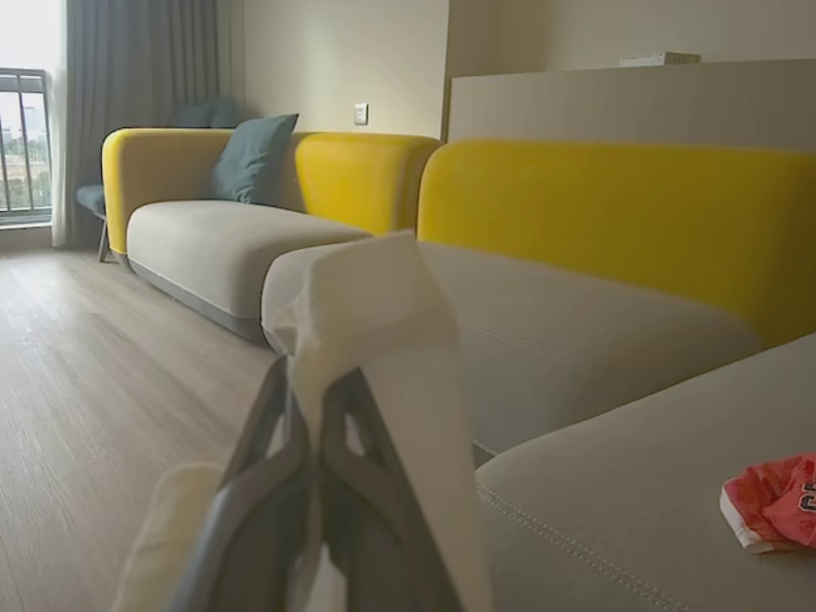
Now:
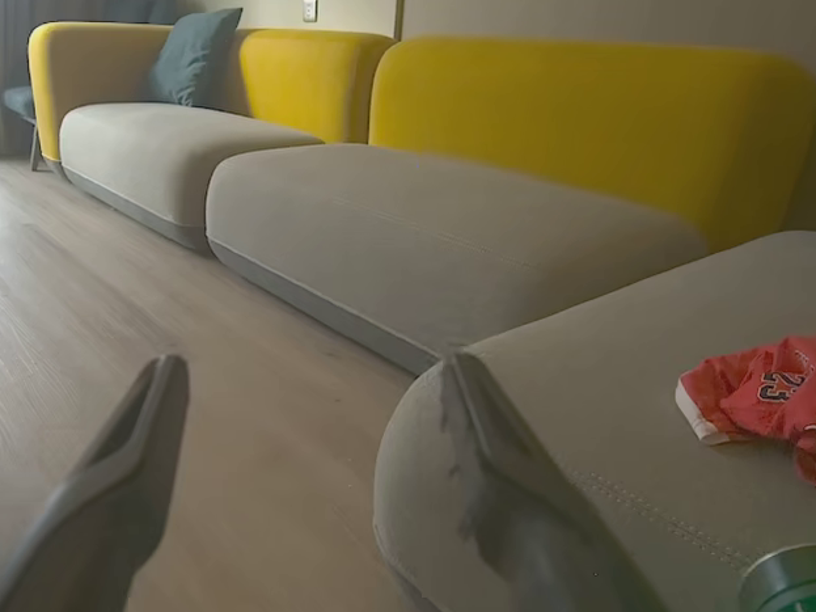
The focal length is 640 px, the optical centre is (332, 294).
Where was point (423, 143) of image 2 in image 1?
[470, 238]
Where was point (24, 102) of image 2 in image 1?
[95, 200]
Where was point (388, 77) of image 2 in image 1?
[435, 178]
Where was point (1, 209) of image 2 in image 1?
[71, 299]
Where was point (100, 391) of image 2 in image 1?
[159, 479]
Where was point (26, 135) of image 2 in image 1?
[96, 229]
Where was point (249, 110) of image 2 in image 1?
[304, 207]
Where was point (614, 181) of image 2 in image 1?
[661, 277]
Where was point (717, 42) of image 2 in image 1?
[757, 142]
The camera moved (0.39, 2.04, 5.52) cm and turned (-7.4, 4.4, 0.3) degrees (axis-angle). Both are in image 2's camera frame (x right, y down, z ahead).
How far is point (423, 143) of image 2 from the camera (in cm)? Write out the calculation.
In image 1: (470, 238)
Lens distortion: small
Corrected for the turn = (470, 238) rotated by (7.4, -4.4, -0.3) degrees = (421, 154)
Shift in y = 154 - 143 = 11 px
Pixels from centre = 154 - 294 = -140 px
Depth = (focal length * move down - pixels from centre * move ahead) / shift = (640 * 2.04 - (-140) * 5.52) / 11 = (1305.6 - (-772.8)) / 11 = 2078.4 / 11 = 188.9 cm
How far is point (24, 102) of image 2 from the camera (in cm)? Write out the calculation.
In image 1: (95, 200)
Lens distortion: small
Corrected for the turn = (95, 200) rotated by (7.4, -4.4, -0.3) degrees = (29, 110)
Shift in y = 110 - 102 = 8 px, too small to triangulate
Depth by eye ~ 293.7 cm
